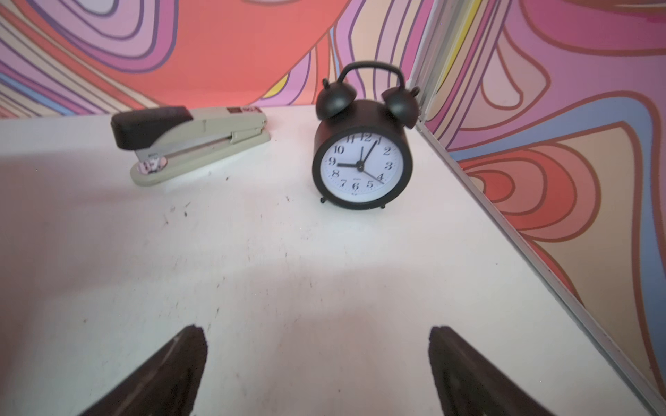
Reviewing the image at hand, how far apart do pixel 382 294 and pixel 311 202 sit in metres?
0.11

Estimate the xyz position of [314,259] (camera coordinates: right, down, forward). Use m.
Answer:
(-0.007, 0.043, 0.205)

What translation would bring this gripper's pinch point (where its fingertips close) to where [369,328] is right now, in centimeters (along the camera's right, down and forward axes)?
(3.5, 3.3, 7.7)

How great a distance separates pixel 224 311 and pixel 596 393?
0.26 meters

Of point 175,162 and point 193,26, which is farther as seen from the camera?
point 193,26

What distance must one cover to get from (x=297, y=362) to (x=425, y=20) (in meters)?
0.46

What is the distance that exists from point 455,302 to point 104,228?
30.9cm

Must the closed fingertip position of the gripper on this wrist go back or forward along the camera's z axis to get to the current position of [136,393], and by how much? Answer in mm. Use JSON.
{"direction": "back", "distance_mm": 36}

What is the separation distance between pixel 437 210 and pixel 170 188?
28.7cm

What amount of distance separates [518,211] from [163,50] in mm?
501

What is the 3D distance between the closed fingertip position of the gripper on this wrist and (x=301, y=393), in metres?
0.08

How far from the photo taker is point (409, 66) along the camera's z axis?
408 millimetres

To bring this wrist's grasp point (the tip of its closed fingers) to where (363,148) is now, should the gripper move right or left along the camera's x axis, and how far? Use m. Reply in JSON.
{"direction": "right", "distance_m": 0.034}

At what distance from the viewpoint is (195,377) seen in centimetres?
8.4

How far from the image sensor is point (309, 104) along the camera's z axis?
0.42 m

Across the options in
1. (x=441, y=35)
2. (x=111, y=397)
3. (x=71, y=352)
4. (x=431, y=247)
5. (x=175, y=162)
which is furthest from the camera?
(x=441, y=35)

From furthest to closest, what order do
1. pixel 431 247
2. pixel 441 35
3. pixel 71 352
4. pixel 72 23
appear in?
1. pixel 441 35
2. pixel 72 23
3. pixel 431 247
4. pixel 71 352

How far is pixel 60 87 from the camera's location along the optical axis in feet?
1.06

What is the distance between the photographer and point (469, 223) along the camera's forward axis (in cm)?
24.8

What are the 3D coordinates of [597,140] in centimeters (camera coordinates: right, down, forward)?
(24.4, -5.5, 20.6)

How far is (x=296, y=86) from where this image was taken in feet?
1.28

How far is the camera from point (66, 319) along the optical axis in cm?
15.9

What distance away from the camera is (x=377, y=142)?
192mm

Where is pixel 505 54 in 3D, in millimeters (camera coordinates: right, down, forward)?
(222, -172, 281)

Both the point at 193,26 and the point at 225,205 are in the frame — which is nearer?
the point at 225,205

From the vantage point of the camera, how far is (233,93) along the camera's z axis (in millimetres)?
376

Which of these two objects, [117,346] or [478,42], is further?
[478,42]
